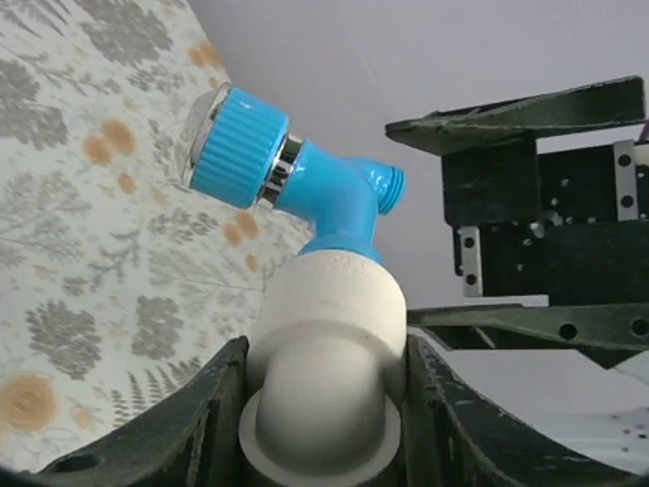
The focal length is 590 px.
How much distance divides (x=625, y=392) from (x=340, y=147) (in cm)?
53.7

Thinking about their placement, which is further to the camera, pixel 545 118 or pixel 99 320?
pixel 99 320

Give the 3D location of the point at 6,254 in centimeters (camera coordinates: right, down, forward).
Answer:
(-22.9, 0.8, 42.5)

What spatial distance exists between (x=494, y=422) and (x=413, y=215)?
749mm

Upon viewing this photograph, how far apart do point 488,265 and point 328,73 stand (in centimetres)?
58.5

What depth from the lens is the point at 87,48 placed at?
60.3cm

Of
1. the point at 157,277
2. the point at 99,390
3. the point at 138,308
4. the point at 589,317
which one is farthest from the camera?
the point at 157,277

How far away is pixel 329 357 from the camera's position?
0.384 feet

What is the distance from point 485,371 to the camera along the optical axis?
880 millimetres

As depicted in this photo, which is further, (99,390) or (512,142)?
(99,390)

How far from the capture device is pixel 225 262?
0.63m

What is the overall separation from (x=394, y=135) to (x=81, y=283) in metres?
0.32

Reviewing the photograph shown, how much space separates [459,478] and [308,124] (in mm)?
806

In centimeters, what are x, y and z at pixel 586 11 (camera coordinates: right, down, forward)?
(31.0, -27.5, 69.7)

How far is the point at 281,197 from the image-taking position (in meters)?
0.20

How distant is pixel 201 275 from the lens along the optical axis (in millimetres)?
593

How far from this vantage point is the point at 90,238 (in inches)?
19.50

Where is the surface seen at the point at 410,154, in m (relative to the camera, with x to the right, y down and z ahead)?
(0.119, -0.122, 0.814)

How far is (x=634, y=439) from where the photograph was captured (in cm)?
51.6

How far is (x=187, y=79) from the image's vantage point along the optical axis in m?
0.74

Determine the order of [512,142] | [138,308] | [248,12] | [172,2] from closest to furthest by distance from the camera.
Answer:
[512,142] < [138,308] < [172,2] < [248,12]

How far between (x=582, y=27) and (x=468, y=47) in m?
0.14

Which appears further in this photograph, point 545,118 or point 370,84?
point 370,84
